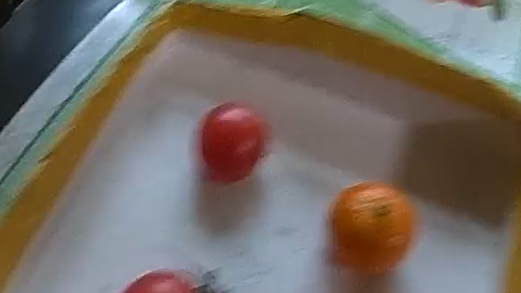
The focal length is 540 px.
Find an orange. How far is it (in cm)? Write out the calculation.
Pixel: (373, 217)
Endpoints: (372, 182), (372, 273)
Size in pixels = 273 - 182 = 91 px
Real size ~ 3.5 cm
Depth = focal length * real size / size in pixels = 540 * 3.5 / 91 = 20.8 cm
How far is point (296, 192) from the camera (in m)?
0.233
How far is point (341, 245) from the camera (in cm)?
20.1
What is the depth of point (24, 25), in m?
0.292
